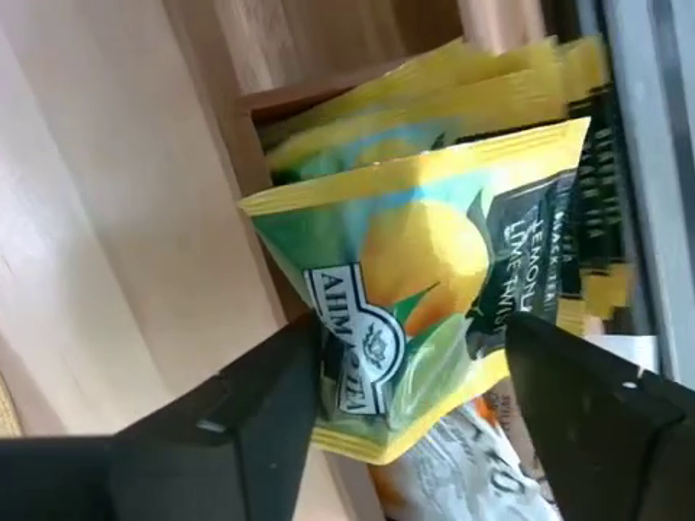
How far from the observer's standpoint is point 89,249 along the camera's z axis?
158mm

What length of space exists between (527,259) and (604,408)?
4.4 centimetres

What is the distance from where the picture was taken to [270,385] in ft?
0.23

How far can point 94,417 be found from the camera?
0.551ft

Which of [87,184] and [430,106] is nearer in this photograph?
[430,106]

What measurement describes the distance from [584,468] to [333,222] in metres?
0.06

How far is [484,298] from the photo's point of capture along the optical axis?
99 millimetres

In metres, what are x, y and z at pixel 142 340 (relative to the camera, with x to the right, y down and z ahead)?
(-0.071, 0.028, 0.168)

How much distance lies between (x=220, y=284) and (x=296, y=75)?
80 mm

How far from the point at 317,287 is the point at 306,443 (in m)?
0.03

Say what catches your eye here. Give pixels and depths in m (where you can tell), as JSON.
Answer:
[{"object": "white-and-orange sachet", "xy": [469, 463]}, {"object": "yellow-green tea sachet", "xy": [424, 275], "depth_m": 0.090}]

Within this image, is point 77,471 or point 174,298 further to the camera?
point 174,298

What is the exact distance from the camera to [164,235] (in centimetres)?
16.6

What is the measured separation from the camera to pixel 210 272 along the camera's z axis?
0.17 meters

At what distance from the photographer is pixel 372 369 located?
0.307 ft

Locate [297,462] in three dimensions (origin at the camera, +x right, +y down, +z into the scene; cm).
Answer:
(-0.9, 3.7, 8.6)

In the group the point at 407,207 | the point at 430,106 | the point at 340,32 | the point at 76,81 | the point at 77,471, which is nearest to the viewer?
the point at 77,471

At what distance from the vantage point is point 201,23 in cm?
15.7
